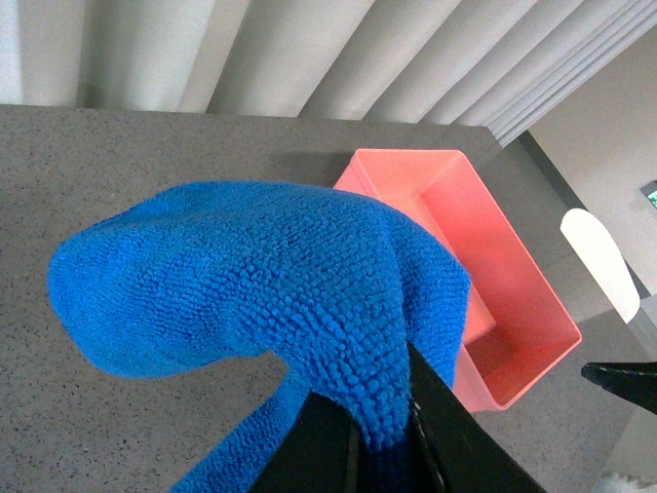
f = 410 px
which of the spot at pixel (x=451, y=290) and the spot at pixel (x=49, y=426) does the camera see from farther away The spot at pixel (x=49, y=426)
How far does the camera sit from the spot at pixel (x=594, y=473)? About 581 millimetres
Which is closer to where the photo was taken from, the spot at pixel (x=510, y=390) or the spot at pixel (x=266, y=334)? The spot at pixel (x=266, y=334)
